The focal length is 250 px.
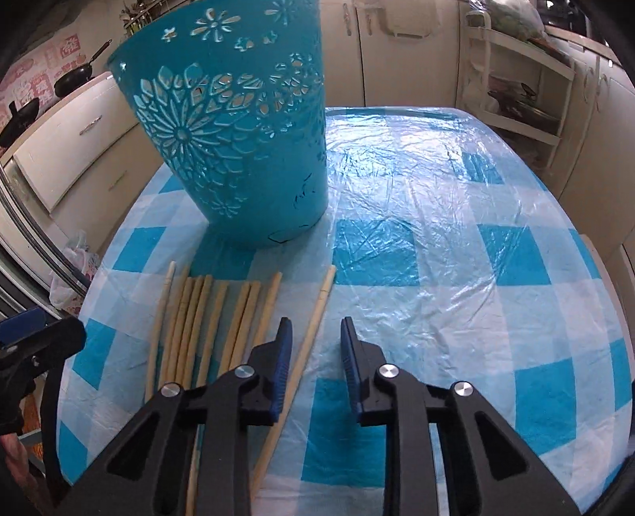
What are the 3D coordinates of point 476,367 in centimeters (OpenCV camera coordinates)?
(8.4, 5.6, 9.9)

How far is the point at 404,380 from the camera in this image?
7.1cm

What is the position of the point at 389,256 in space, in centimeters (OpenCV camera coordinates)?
(4.6, -0.1, 15.3)

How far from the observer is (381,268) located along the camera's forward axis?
14.8cm

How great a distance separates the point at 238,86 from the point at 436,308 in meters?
0.149

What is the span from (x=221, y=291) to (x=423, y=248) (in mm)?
136

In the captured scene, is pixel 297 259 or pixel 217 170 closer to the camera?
pixel 217 170

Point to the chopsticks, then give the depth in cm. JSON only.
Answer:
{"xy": [213, 318], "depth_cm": 13.8}

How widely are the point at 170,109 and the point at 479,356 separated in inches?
7.61

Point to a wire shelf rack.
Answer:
(516,86)

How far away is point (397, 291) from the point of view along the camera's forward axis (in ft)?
0.448

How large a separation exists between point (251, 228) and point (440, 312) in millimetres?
126

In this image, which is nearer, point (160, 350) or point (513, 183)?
point (160, 350)

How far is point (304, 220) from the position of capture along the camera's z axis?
0.547 ft

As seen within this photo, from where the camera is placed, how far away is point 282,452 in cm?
8.9

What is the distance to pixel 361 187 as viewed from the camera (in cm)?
19.8

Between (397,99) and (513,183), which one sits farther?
(397,99)

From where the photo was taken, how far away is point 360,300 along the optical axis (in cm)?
13.6

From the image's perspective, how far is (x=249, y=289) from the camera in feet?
0.492
